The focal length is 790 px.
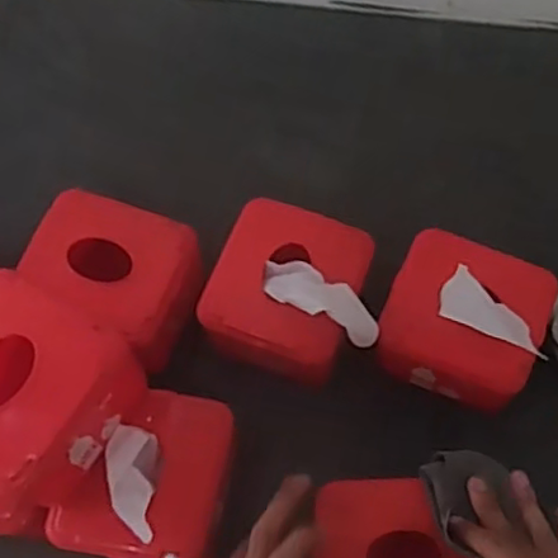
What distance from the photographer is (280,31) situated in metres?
0.834

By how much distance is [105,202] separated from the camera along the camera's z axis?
697 millimetres

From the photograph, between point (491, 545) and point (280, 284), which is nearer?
point (491, 545)

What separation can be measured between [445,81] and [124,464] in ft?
1.613

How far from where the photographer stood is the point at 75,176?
79.4 centimetres

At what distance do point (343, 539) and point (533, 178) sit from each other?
1.346 feet

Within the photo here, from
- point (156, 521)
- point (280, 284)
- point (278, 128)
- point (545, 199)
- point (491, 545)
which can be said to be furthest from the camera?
point (278, 128)

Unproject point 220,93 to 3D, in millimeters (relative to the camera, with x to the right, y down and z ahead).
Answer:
(-57, -186, 837)

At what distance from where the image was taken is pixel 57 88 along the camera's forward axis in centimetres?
82.2

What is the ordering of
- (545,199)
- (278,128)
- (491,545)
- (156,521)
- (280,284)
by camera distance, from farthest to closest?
(278,128), (545,199), (280,284), (156,521), (491,545)

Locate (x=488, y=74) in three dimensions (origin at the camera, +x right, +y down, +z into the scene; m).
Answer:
(0.208, -0.202, 0.790)

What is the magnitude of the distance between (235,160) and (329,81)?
126 mm

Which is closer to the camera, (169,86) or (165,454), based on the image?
(165,454)

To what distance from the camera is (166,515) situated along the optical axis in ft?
1.897

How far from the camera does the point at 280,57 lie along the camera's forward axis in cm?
83.8

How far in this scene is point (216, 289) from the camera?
658mm

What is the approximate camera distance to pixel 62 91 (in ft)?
2.689

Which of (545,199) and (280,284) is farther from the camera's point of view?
(545,199)

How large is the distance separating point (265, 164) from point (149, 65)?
145 mm

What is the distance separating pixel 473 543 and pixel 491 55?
1.597 feet

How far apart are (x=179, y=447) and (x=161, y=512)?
0.162 feet

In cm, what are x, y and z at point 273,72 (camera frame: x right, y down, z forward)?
(-0.3, -20.8, 84.1)

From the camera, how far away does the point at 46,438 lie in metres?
0.517
